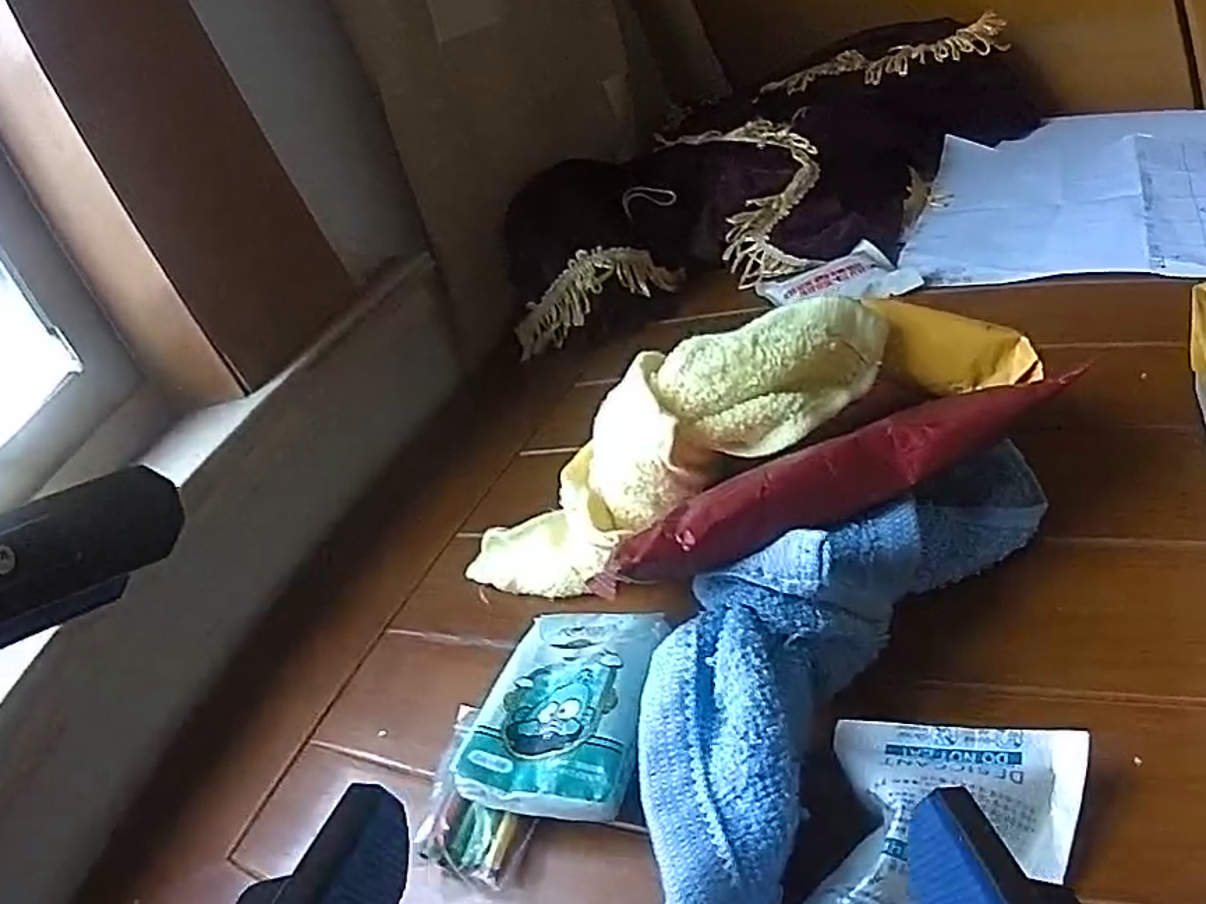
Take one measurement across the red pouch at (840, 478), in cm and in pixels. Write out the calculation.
Physical span ≈ 2.5 cm
Edge pixels: (825, 439), (855, 517)
Span in the image = sqrt((855 - 825)^2 + (517 - 439)^2) = 84 px
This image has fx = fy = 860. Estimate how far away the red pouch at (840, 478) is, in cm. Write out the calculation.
Depth = focal length * physical span / span in the image = 860 * 2.5 / 84 = 25.6 cm
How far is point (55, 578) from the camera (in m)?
0.121
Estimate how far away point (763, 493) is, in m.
0.243
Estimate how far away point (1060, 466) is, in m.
0.294
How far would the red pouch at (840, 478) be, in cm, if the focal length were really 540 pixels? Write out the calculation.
Depth = focal length * physical span / span in the image = 540 * 2.5 / 84 = 16.1 cm
